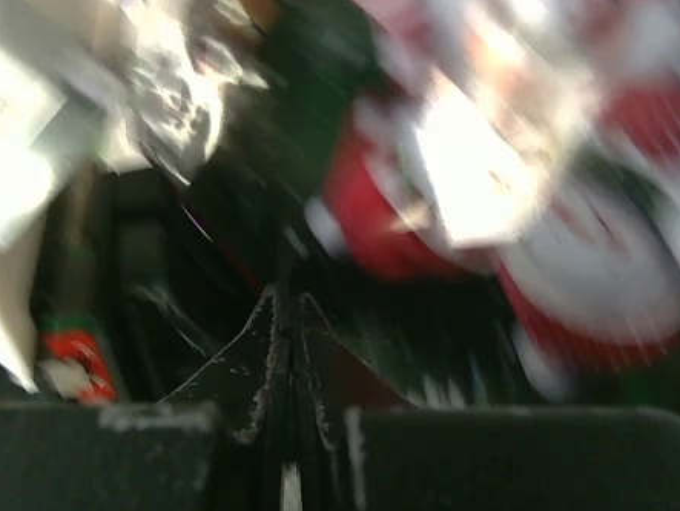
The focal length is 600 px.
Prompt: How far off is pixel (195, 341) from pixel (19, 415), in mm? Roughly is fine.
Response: about 105mm

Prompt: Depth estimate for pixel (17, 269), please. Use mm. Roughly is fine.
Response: about 114mm

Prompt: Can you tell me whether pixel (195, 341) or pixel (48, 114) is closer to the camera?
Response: pixel (48, 114)

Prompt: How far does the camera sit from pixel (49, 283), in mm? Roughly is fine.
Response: about 121mm

